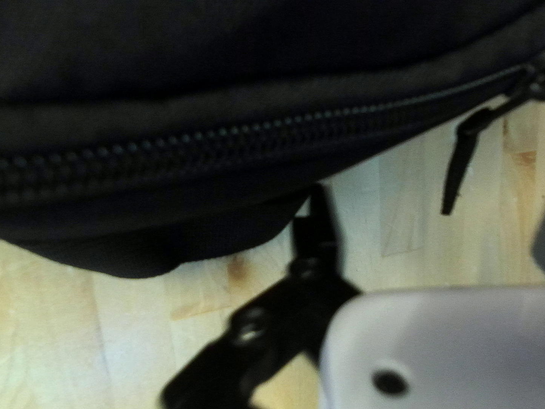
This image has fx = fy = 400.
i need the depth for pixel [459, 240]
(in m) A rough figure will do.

Looking through the camera, pixel [459, 240] is about 0.23 meters away.

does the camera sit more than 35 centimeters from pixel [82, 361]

No

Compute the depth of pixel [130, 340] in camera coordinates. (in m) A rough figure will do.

The camera sees pixel [130, 340] at a depth of 0.17 meters.

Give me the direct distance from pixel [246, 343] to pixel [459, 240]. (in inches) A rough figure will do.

Measured in 3D, the distance from pixel [246, 343] to pixel [459, 240] is 7 inches.

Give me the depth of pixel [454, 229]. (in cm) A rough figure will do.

The camera is separated from pixel [454, 229] by 23 centimeters.

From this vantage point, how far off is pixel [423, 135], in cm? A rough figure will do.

The depth of pixel [423, 135] is 21 centimeters.

